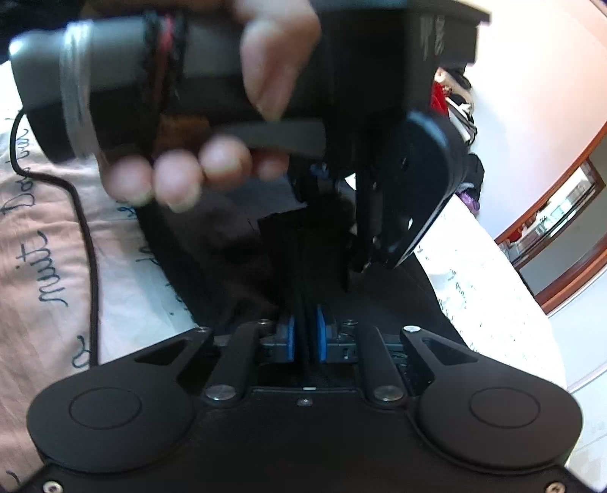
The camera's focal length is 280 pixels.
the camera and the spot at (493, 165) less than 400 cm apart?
Yes.
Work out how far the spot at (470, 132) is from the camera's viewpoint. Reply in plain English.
The spot at (470, 132) sits 183.6 cm from the camera.
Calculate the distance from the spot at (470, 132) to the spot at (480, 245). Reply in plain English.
The vector from the spot at (470, 132) to the spot at (480, 245) has a length of 179.7 cm.
